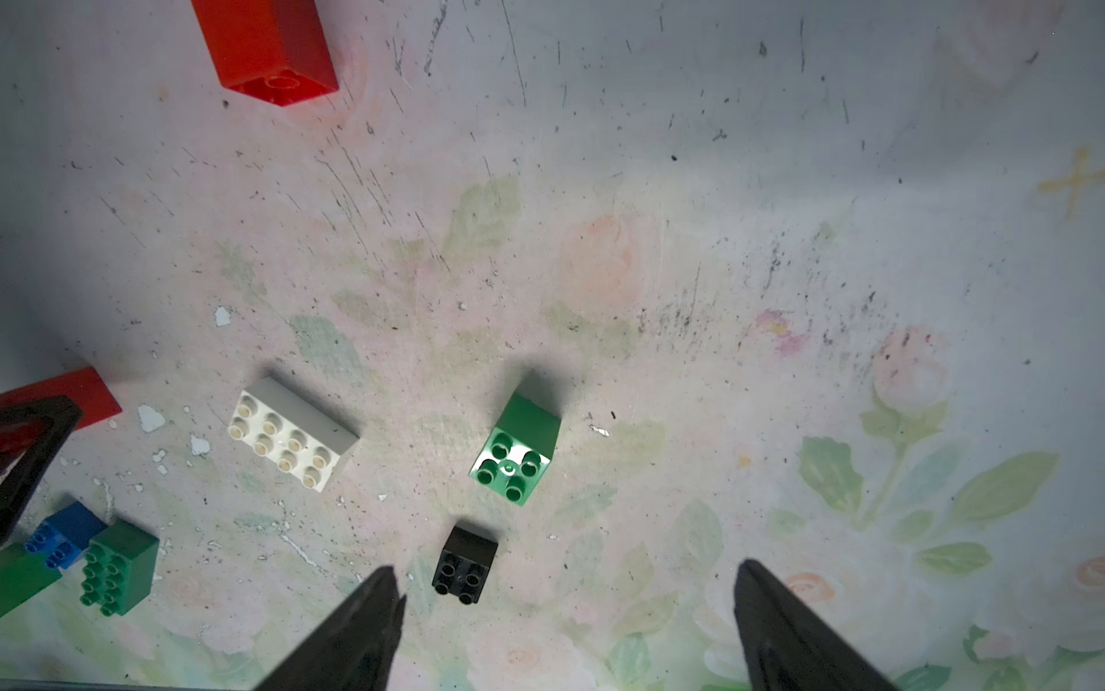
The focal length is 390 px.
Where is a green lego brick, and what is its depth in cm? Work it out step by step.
Pixel: (121, 555)
Opposite edges: (110, 615), (127, 523)
Size in pixels = sqrt((127 - 110)^2 + (615 - 523)^2) = 94 px
True size: about 6.7 cm
Distance = focal length * true size / size in pixels = 390 * 6.7 / 94 = 27.8 cm
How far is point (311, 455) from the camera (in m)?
0.228
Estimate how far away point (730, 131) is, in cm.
17.0
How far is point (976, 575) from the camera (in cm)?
22.0
